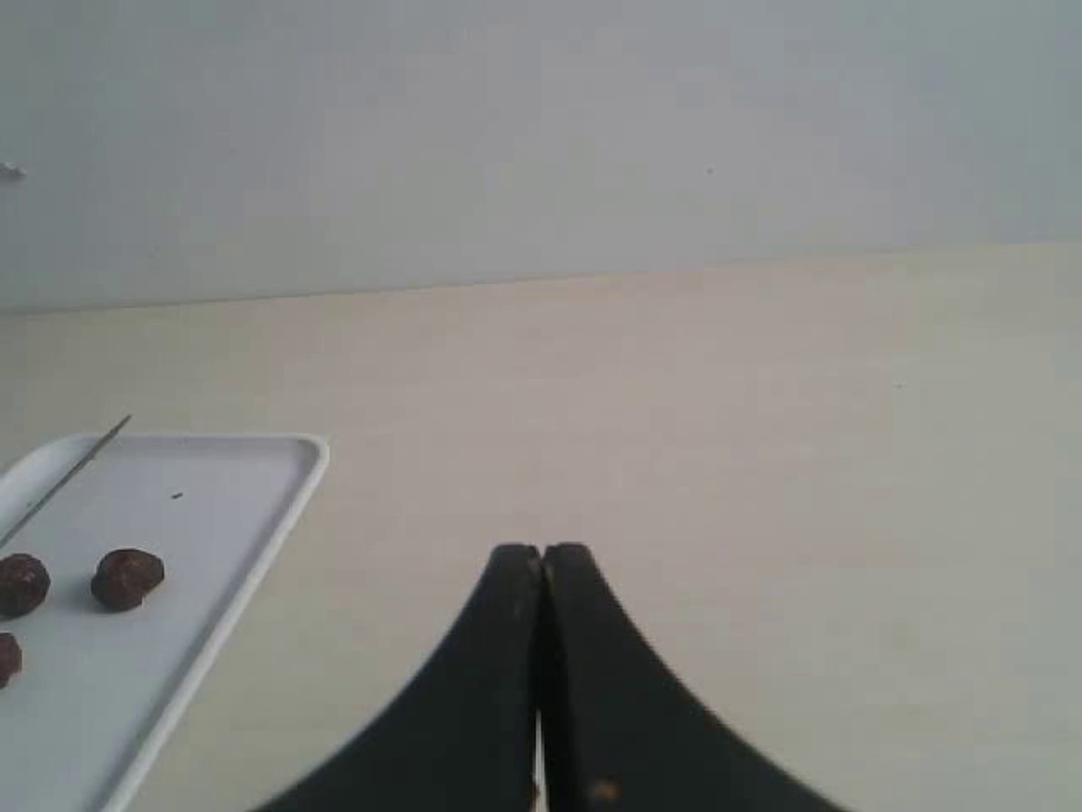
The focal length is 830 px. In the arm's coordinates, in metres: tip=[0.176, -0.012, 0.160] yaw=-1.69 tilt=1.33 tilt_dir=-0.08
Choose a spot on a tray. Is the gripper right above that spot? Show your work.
Tray: pixel (98, 694)
Where the gripper would land: below the image
Offset right in the image ≈ -0.207 m
Offset up in the image ≈ 0.135 m
Image right, in the arm's axes = (cos(yaw), sin(yaw)) = (cos(-1.69), sin(-1.69)) = (-0.119, -0.993)
Image up, in the arm's axes = (-sin(yaw), cos(yaw)) = (0.993, -0.119)
Move = offset right · image right + offset up · image up = -0.207 · (-0.119, -0.993) + 0.135 · (0.993, -0.119) = (0.159, 0.189) m
New position = tip + move = (0.176, -0.012) + (0.159, 0.189) = (0.335, 0.177) m
Length of the move = √(0.159² + 0.189²) = 0.247 m
Lined up (within 0.02 m)? 0.247 ≥ 0.02, so no
